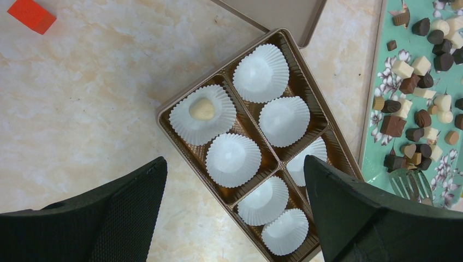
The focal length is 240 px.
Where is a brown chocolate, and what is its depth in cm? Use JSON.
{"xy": [423, 122], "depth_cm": 44.8}
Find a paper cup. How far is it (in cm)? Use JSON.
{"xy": [196, 131], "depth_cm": 32.2}
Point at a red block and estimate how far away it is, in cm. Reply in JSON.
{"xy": [18, 11], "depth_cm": 23.6}
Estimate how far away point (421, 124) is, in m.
0.454
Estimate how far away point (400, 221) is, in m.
0.062
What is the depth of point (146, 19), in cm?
29.4
